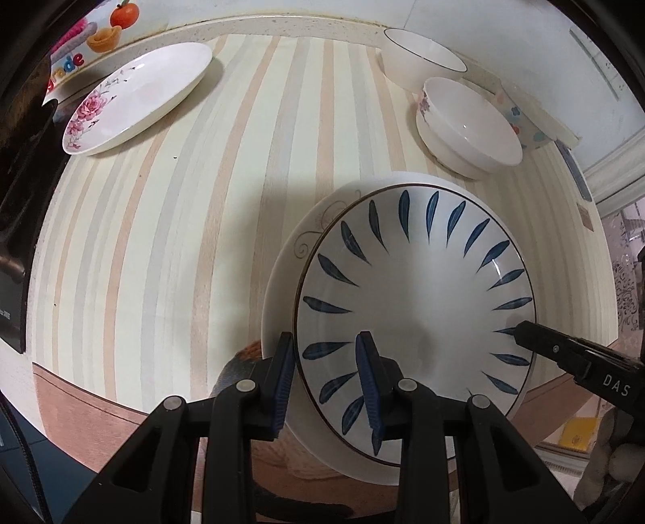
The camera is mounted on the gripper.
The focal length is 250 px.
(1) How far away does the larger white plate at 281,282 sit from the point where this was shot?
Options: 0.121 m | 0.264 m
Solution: 0.121 m
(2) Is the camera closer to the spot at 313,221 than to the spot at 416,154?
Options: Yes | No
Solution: Yes
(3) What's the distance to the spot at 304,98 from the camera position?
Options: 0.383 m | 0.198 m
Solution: 0.198 m
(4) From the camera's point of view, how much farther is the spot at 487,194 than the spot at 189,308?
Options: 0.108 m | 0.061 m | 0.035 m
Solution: 0.061 m
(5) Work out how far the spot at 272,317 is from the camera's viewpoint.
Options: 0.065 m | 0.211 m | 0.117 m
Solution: 0.117 m
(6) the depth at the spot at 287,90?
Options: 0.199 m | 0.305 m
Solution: 0.199 m
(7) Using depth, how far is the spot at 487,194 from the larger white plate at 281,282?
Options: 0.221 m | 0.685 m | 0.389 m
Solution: 0.221 m
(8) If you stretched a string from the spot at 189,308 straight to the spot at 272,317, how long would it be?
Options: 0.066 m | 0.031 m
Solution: 0.066 m
